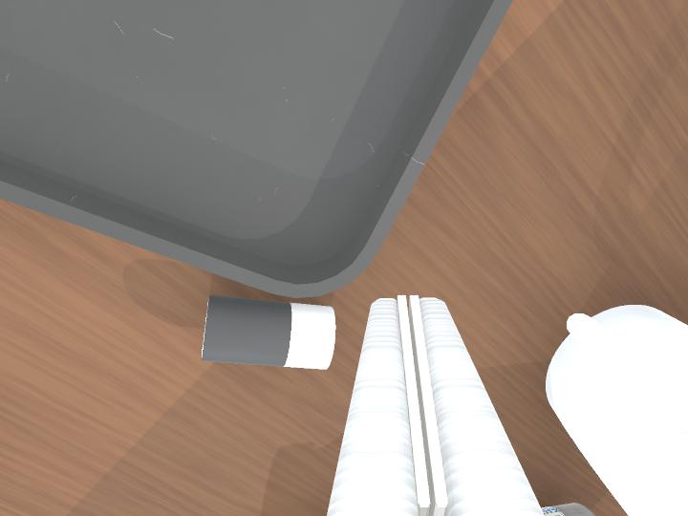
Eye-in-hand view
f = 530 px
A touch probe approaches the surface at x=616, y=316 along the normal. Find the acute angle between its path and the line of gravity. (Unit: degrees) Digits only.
85

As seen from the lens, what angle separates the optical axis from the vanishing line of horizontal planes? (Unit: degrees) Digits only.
65

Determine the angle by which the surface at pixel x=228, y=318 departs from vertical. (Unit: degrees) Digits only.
41

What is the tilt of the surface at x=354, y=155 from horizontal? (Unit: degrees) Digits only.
0

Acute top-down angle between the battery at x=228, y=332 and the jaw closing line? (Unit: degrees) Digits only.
13

